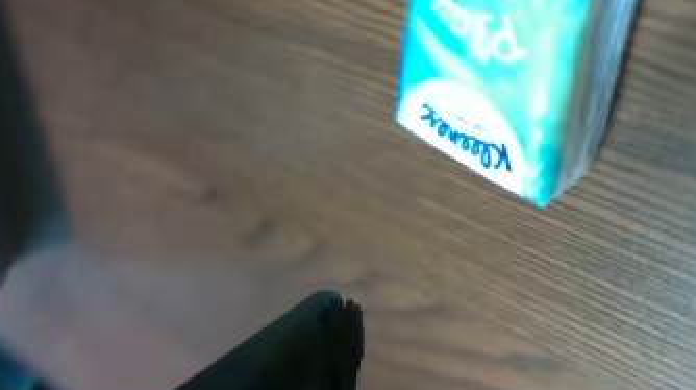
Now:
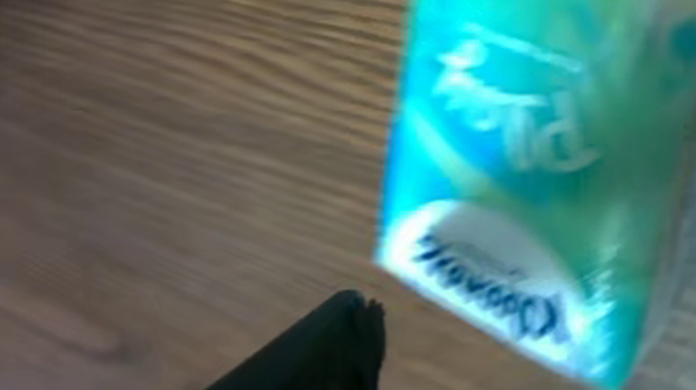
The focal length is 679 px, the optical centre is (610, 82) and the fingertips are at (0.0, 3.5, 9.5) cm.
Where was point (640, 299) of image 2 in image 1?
[556, 145]
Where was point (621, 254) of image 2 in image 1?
[543, 116]
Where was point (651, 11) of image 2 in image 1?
out of view
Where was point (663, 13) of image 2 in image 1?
out of view
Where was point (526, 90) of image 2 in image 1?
[484, 10]
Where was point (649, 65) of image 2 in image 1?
out of view
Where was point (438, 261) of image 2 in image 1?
[431, 121]
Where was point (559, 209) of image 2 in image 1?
[505, 87]
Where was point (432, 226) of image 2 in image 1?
[428, 96]
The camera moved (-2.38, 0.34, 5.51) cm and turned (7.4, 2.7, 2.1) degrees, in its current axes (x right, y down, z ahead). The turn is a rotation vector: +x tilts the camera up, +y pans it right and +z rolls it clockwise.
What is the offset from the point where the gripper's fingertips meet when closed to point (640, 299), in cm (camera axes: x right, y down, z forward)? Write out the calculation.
Match in image 1: (556, 145)
Lens distortion: small
With the camera's turn undone = (556, 145) rotated by (-7.4, -2.7, -2.1) degrees = (526, 238)
Parallax in x = 526 - 640 = -114 px
Pixels from centre = 526 - 610 = -84 px
Depth = (focal length * move right - pixels from centre * move ahead) / parallax = (679 * (-2.38) - (-84) * 5.51) / (-114) = (-1616.02 - (-462.84)) / (-114) = -1153.18 / (-114) = 10.1 cm
Right of the camera = (x - centre x) * depth / focal length = (640 - 610) * 10.1 / 679 = 0.4 cm
Down from the camera = (y - centre y) * depth / focal length = (299 - 82) * 10.1 / 679 = 3.2 cm
Offset = (right, down, depth) - fingertips = (0.4, 3.2, 10.1) - (0.0, 3.5, 9.5) = (0.4, -0.3, 0.6) cm
Between the fingers? maybe
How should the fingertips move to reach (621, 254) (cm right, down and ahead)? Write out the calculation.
Match in image 1: (543, 116)
Lens distortion: small
With the camera's turn undone = (543, 116) rotated by (-7.4, -2.7, -2.1) degrees = (512, 209)
Parallax in x = 512 - 621 = -109 px
Pixels from centre = 512 - 610 = -98 px
Depth = (focal length * move right - pixels from centre * move ahead) / parallax = (679 * (-2.38) - (-98) * 5.51) / (-109) = (-1616.02 - (-539.98)) / (-109) = -1076.04 / (-109) = 9.9 cm
Right of the camera = (x - centre x) * depth / focal length = (621 - 610) * 9.9 / 679 = 0.2 cm
Down from the camera = (y - centre y) * depth / focal length = (254 - 82) * 9.9 / 679 = 2.5 cm
Offset = (right, down, depth) - fingertips = (0.2, 2.5, 9.9) - (0.0, 3.5, 9.5) = (0.2, -1.0, 0.4) cm
Between the fingers? maybe
